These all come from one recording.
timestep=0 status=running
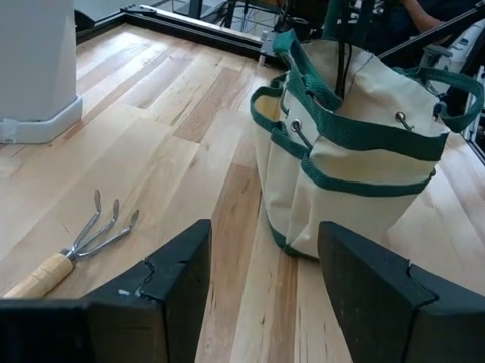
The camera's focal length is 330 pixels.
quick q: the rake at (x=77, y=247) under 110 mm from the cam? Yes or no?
No.
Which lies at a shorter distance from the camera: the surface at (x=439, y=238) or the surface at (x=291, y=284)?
The surface at (x=291, y=284).
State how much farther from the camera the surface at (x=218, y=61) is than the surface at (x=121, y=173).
292 mm.
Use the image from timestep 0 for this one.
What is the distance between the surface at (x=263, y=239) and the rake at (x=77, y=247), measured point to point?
156 mm.
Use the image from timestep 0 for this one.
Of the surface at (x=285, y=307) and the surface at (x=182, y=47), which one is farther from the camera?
The surface at (x=182, y=47).
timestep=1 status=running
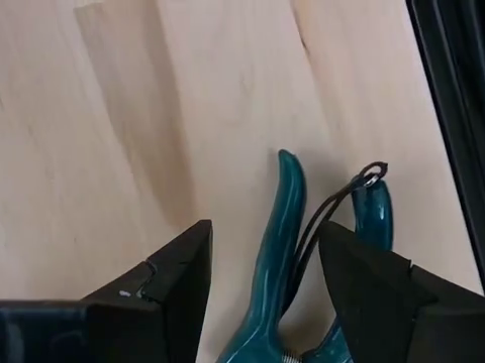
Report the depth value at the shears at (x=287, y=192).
117 mm.
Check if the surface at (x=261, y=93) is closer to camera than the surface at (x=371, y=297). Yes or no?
No.
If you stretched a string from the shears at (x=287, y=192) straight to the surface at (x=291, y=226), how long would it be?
12 mm.
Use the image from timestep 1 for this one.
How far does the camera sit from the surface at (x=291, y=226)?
116 mm.
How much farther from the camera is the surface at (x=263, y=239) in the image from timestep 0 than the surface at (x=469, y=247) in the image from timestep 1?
159 mm.
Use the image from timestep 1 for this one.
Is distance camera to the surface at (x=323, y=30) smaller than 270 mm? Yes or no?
Yes.
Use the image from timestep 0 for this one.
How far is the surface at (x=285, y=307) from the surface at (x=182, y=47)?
529 mm.
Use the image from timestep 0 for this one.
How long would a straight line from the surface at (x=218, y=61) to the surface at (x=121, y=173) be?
373 mm.
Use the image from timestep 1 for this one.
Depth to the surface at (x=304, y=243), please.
122 mm.
